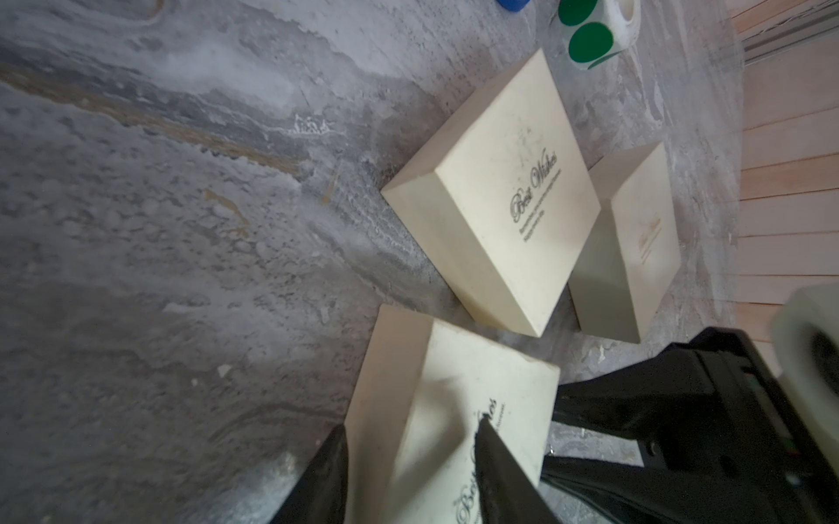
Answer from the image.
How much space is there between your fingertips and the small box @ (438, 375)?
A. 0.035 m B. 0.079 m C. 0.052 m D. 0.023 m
D
